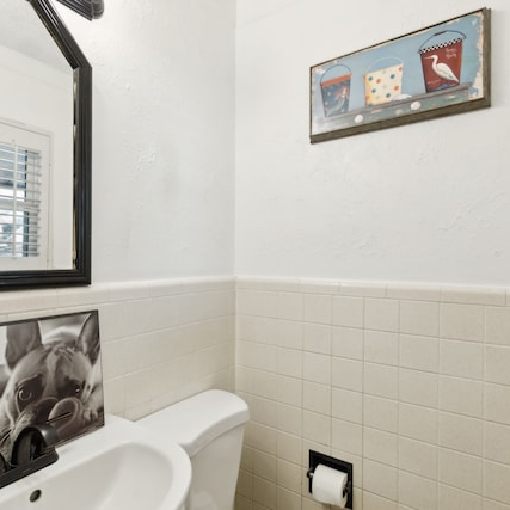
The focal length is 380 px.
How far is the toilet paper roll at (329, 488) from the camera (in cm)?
129.3
